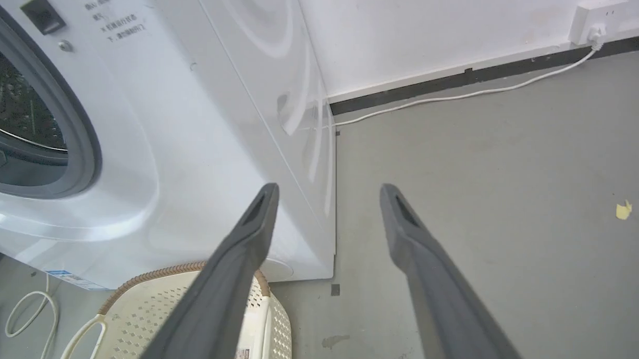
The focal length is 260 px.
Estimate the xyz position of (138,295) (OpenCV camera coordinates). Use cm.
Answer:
(-30.4, 19.5, 42.0)

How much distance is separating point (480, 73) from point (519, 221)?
43.6 cm

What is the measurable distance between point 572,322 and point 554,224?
0.522 ft

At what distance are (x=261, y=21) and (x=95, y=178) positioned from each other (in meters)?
0.282

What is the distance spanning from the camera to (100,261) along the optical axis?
44.0cm

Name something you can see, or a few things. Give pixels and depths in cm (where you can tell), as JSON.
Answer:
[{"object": "yellow scrap", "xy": [622, 209]}, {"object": "basket", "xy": [161, 314]}, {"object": "white power cord", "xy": [458, 95]}, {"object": "washing machine", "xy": [197, 122], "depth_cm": 20.7}, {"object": "socket", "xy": [596, 14], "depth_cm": 53.7}]

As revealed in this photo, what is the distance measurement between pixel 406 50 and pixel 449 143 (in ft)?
0.878

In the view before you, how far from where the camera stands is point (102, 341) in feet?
1.221

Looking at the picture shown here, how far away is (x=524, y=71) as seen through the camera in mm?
662

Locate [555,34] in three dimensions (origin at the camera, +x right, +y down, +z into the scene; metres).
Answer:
(0.595, -0.368, 0.603)

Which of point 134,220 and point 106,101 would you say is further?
point 134,220

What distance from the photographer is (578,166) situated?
0.471 m

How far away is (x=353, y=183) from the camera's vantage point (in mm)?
612

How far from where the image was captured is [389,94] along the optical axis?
0.735 m

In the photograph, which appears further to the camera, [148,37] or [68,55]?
[68,55]

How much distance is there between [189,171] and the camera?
0.251 m

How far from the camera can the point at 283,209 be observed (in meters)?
0.294

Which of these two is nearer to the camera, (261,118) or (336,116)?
(261,118)
